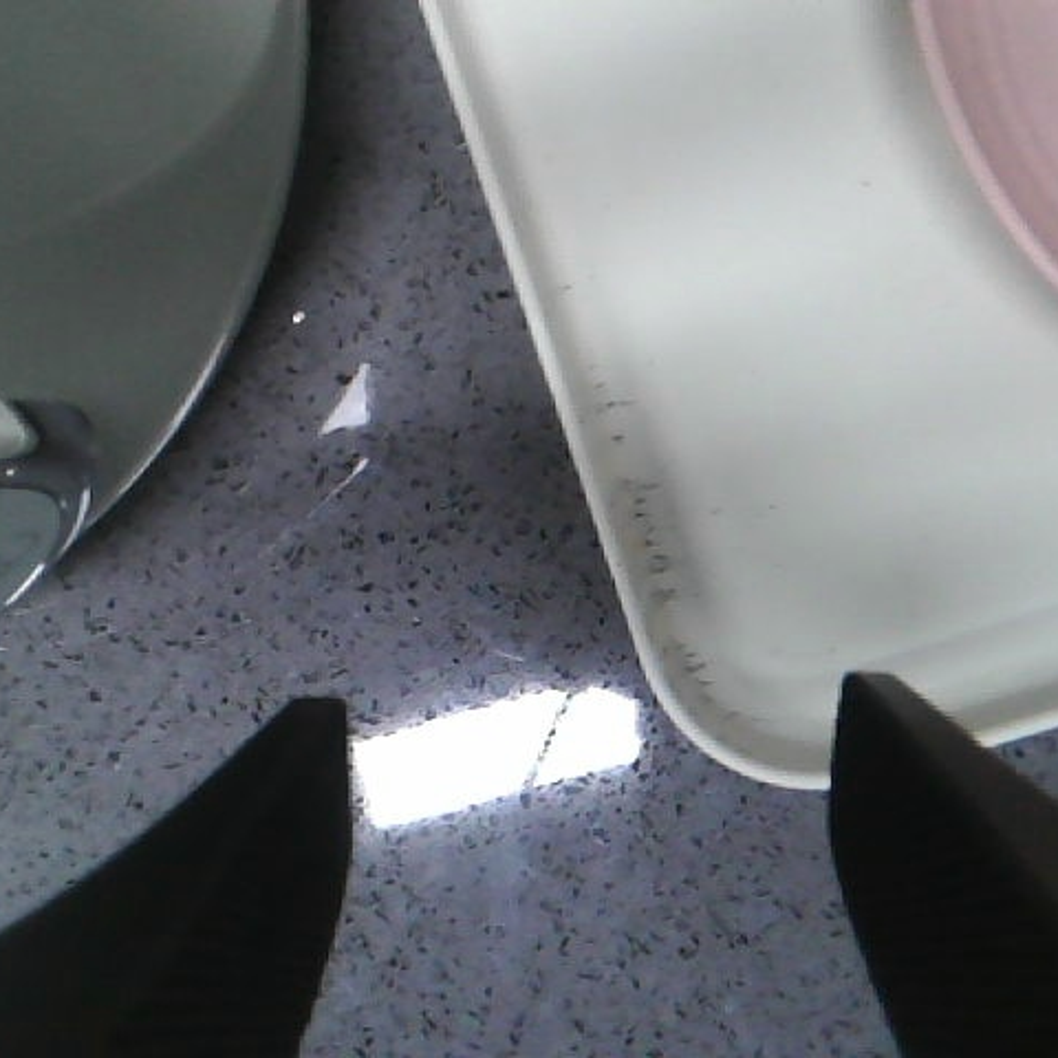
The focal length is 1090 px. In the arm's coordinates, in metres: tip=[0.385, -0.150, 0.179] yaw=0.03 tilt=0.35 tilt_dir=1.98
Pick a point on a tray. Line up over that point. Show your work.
Tray: at (862, 452)
Going straight down, the gripper lands at: (638, 603)
Error right in the image: about 0.044 m
Error up in the image: about 0.032 m
Image right, in the arm's axes = (cos(yaw), sin(yaw)) = (cos(0.03), sin(0.03)) = (1.000, 0.030)
Image up, in the arm's axes = (-sin(yaw), cos(yaw)) = (-0.030, 1.000)
Move = error right * image right + error up * image up = 0.044 * (1.000, 0.030) + 0.032 * (-0.030, 1.000) = (0.043, 0.033) m
New position = tip + move = (0.385, -0.150) + (0.043, 0.033) = (0.428, -0.117) m
Length of the move = sqrt(0.043^2 + 0.033^2) = 0.054 m
Lined up before the move (within 0.02 m)? 0.054 >= 0.02, so no
